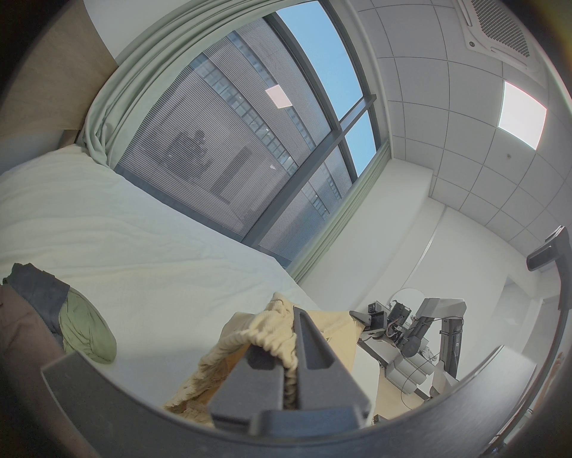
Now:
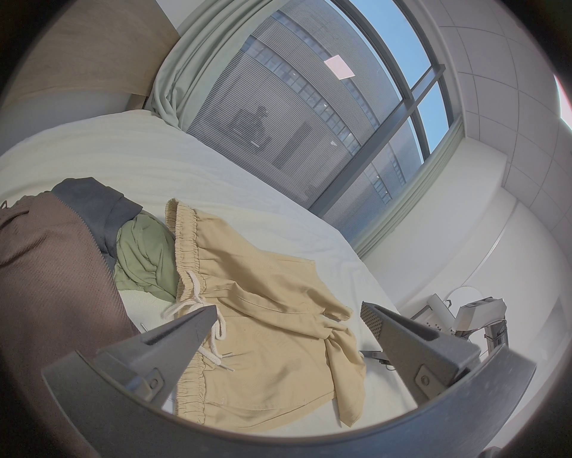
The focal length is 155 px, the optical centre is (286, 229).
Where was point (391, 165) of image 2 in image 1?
[327, 183]
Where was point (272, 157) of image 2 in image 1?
[209, 185]
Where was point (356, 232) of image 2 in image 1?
[298, 248]
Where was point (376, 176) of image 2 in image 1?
[314, 195]
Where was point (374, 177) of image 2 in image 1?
[312, 196]
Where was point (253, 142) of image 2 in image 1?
[189, 169]
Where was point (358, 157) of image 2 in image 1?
[294, 179]
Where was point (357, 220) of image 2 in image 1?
[298, 238]
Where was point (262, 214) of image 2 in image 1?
[187, 257]
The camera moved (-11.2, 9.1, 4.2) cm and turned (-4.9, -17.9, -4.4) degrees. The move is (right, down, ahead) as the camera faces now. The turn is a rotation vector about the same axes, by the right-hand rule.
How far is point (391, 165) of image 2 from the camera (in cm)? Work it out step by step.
Match in image 1: (327, 183)
Lens distortion: too large to triangulate
Depth ≈ 143.1 cm
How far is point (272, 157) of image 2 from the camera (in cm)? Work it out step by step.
Match in image 1: (209, 185)
Lens distortion: too large to triangulate
Depth ≈ 115.3 cm
